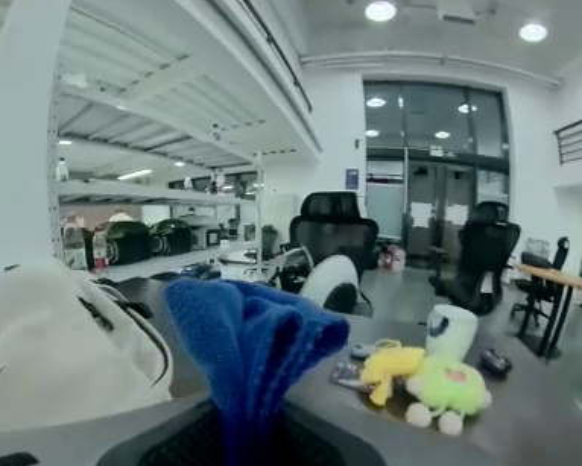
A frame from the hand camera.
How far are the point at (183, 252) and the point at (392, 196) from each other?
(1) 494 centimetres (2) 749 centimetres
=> 1
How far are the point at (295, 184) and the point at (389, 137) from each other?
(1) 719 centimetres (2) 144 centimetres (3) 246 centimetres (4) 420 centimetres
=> 3
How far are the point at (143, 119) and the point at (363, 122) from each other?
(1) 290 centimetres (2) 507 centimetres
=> 2
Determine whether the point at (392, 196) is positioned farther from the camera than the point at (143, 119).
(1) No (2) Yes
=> 2
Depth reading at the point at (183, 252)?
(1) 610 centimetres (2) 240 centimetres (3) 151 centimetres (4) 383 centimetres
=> 3
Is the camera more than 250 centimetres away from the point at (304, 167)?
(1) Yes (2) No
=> 1
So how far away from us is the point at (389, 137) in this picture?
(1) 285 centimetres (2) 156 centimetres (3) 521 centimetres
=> 3
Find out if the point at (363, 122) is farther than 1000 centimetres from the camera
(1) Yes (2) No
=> 2
